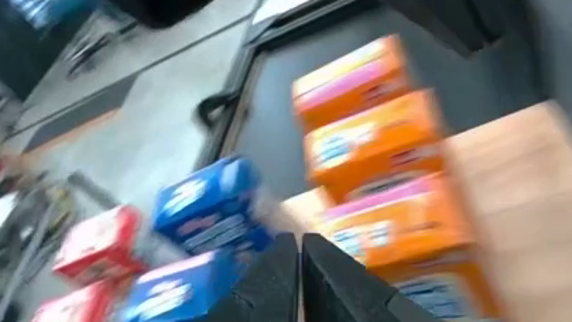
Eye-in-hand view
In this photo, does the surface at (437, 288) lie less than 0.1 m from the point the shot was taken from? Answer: No.
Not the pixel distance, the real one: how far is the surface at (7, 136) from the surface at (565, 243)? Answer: ~5.42 m.
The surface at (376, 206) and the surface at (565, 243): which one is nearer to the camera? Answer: The surface at (376, 206).
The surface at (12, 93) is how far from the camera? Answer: ~4.83 m.
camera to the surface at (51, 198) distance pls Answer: ~3.13 m.
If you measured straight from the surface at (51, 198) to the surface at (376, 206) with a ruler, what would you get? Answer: ~3.38 m.
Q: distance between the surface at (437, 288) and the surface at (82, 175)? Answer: ~3.25 m.
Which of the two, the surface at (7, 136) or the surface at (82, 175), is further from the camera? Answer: The surface at (7, 136).
